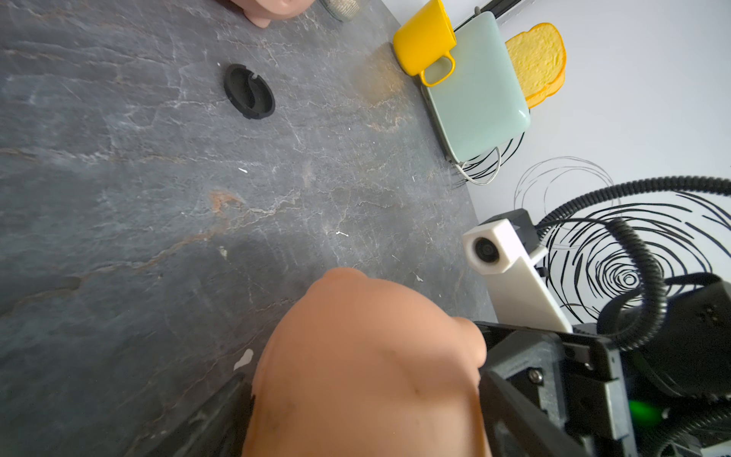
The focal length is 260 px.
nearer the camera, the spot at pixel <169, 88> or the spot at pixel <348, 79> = spot at pixel <169, 88>
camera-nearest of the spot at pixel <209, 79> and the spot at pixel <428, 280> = spot at pixel <209, 79>
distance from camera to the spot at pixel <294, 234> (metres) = 0.182
